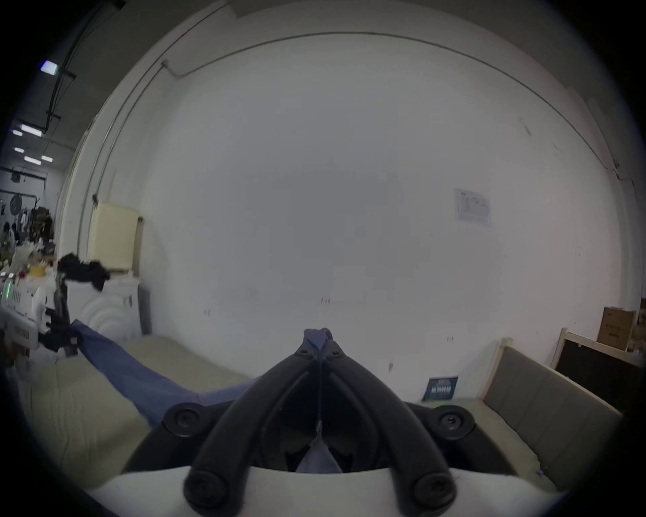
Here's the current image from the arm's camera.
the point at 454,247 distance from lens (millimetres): 733
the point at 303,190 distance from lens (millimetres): 851
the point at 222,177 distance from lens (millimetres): 934
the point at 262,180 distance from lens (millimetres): 888
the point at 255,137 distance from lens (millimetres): 915
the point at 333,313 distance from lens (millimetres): 803
